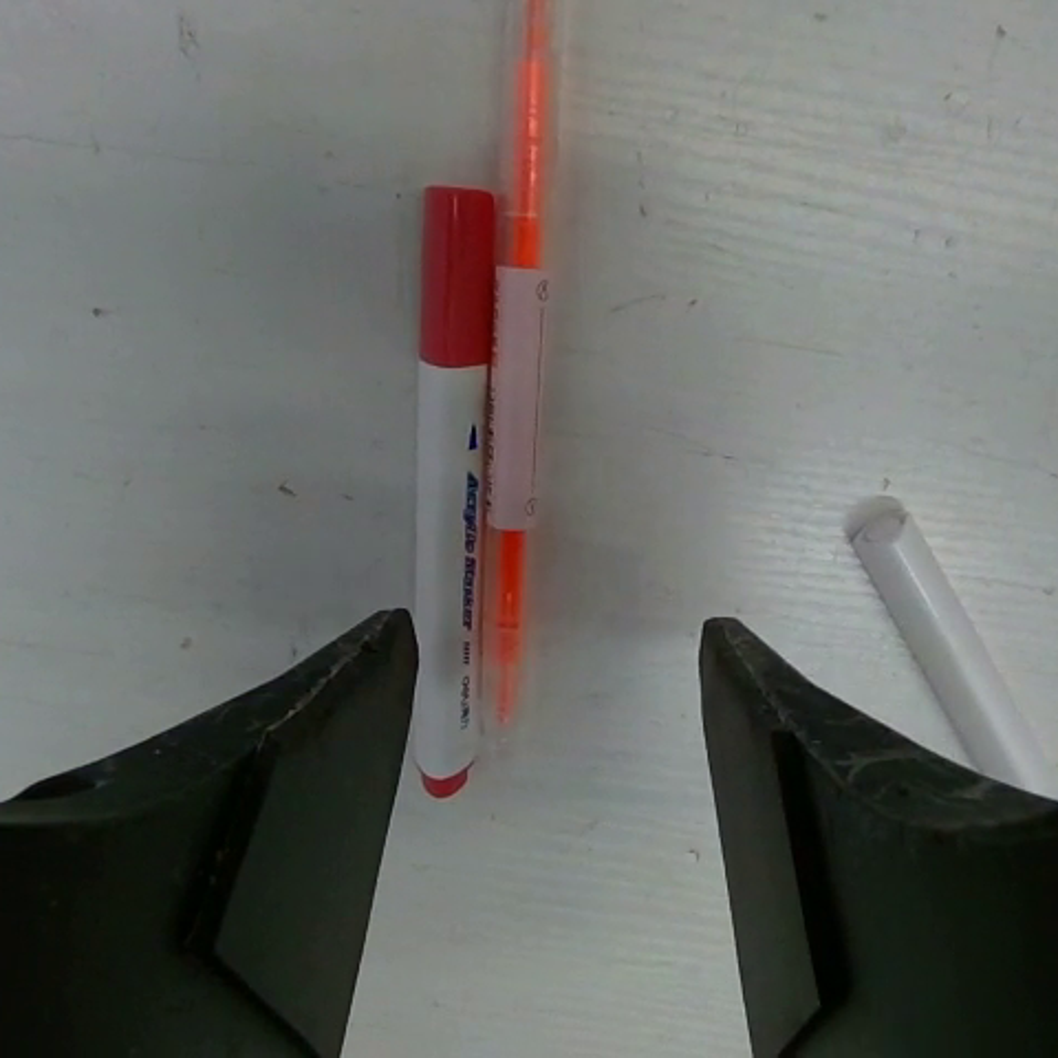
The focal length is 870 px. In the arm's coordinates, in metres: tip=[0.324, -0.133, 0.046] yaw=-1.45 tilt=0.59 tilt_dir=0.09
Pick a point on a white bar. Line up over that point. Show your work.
White bar: pixel (944, 640)
Spot straight below the gripper: (556, 576)
Error right in the image ≈ 0.082 m
Error up in the image ≈ -0.013 m
Image right, in the arm's axes = (cos(yaw), sin(yaw)) = (cos(-1.45), sin(-1.45)) = (0.121, -0.993)
Image up, in the arm's axes = (-sin(yaw), cos(yaw)) = (0.993, 0.121)
Move = error right * image right + error up * image up = 0.082 * (0.121, -0.993) + (-0.013) * (0.993, 0.121) = (-0.003, -0.083) m
New position = tip + move = (0.324, -0.133) + (-0.003, -0.083) = (0.321, -0.216) m
Length of the move = sqrt((-0.003)^2 + (-0.083)^2) = 0.083 m
Lined up already (within 0.02 m)? 0.083 >= 0.02, so no
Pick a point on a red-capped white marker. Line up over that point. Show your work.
Red-capped white marker: pixel (452, 488)
Spot straight below the gripper: (556, 576)
Error right in the image ≈ -0.020 m
Error up in the image ≈ 0.021 m
Image right, in the arm's axes = (cos(yaw), sin(yaw)) = (cos(-1.45), sin(-1.45)) = (0.121, -0.993)
Image up, in the arm's axes = (-sin(yaw), cos(yaw)) = (0.993, 0.121)
Move = error right * image right + error up * image up = -0.020 * (0.121, -0.993) + 0.021 * (0.993, 0.121) = (0.018, 0.022) m
New position = tip + move = (0.324, -0.133) + (0.018, 0.022) = (0.342, -0.111) m
Length of the move = sqrt(0.018^2 + 0.022^2) = 0.028 m
Lined up already (within 0.02 m)? 0.028 >= 0.02, so no
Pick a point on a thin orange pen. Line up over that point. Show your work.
Thin orange pen: pixel (525, 331)
Spot straight below the gripper: (556, 576)
Error right in the image ≈ -0.005 m
Error up in the image ≈ 0.050 m
Image right, in the arm's axes = (cos(yaw), sin(yaw)) = (cos(-1.45), sin(-1.45)) = (0.121, -0.993)
Image up, in the arm's axes = (-sin(yaw), cos(yaw)) = (0.993, 0.121)
Move = error right * image right + error up * image up = -0.005 * (0.121, -0.993) + 0.050 * (0.993, 0.121) = (0.049, 0.011) m
New position = tip + move = (0.324, -0.133) + (0.049, 0.011) = (0.373, -0.122) m
Length of the move = sqrt(0.049^2 + 0.011^2) = 0.050 m
Lined up already (within 0.02 m)? 0.050 >= 0.02, so no
